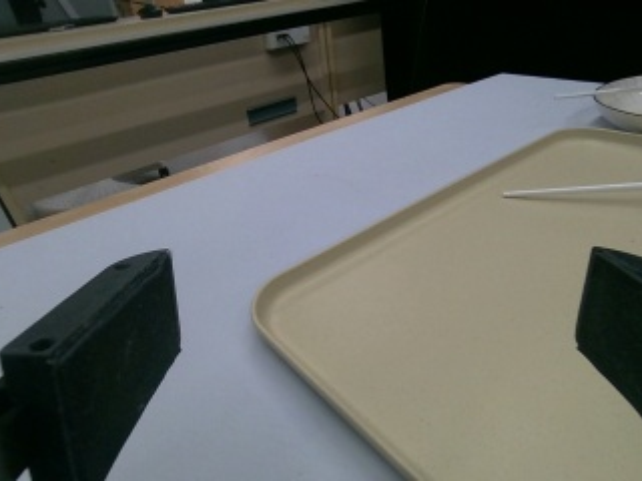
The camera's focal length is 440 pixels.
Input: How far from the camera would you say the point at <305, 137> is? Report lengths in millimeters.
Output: 591 mm.
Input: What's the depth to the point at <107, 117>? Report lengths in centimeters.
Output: It's 125.3 cm away.
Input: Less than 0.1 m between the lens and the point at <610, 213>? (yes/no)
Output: no
